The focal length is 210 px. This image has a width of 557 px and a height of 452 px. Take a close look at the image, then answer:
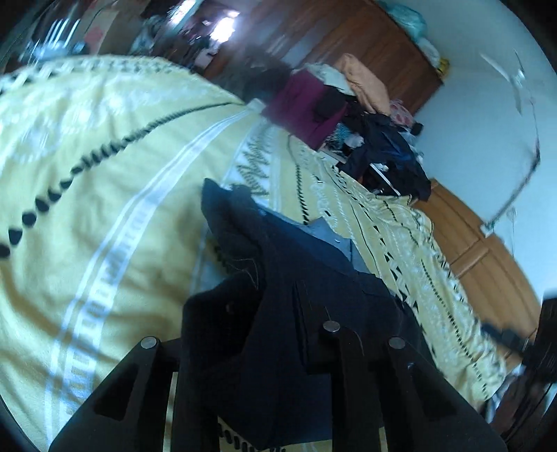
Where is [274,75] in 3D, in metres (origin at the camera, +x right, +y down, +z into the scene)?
(-0.027, -1.196, 1.300)

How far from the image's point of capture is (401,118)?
148.9 centimetres

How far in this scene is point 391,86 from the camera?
148.0 centimetres

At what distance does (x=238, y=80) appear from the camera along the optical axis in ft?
4.286

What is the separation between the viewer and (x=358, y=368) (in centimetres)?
5.4

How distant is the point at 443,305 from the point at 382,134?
1.306 metres

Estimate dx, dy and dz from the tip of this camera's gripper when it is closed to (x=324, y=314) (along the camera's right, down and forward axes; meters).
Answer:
(0.021, 0.001, -0.044)

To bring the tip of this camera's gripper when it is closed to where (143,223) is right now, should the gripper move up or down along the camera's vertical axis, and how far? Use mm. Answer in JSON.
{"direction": "up", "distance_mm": 41}

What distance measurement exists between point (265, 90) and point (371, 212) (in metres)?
1.143

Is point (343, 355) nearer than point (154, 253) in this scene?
Yes

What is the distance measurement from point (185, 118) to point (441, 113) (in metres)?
2.286

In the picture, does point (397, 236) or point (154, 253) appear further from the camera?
point (397, 236)

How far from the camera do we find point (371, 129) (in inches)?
53.12

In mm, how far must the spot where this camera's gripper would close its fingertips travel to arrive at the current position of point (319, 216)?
321

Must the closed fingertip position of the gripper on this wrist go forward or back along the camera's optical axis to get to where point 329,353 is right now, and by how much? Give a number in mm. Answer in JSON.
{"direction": "back", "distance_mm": 65}

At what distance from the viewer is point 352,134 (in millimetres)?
1421

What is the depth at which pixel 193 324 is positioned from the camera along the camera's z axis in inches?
2.96

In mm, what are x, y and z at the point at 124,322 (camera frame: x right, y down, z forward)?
(-90, 53, 92)

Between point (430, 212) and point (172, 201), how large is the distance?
1634mm

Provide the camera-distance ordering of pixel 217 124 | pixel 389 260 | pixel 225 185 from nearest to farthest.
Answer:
pixel 225 185, pixel 217 124, pixel 389 260

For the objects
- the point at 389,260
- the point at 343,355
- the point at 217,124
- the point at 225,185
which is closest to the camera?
the point at 343,355

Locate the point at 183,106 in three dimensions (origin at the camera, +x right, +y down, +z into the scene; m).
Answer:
(-0.219, -0.292, 0.396)

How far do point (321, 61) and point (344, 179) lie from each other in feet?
3.922

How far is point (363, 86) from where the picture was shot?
1.254 metres

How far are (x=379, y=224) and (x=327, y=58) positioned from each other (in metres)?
1.550

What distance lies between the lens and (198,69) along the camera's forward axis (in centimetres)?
142.5

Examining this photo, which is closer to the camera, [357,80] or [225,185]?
[225,185]
